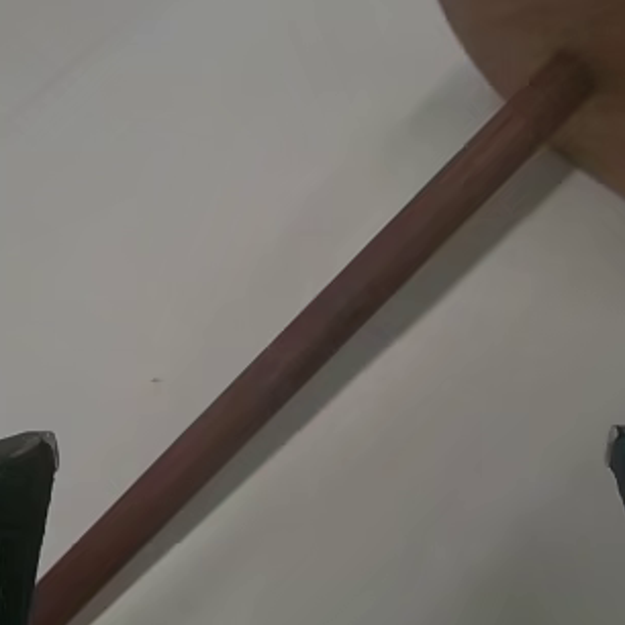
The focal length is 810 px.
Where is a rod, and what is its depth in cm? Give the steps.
Position in the image: (534, 115)
Endpoints: (277, 338), (313, 373)
Size in the image = sqrt((313 - 277)^2 + (373 - 338)^2) = 50 px
Real size: about 1.2 cm
Distance from the camera = focal length * real size / size in the image = 810 * 1.2 / 50 = 19.4 cm
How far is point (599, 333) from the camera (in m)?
0.19
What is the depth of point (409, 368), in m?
0.20
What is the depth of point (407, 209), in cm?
18.8
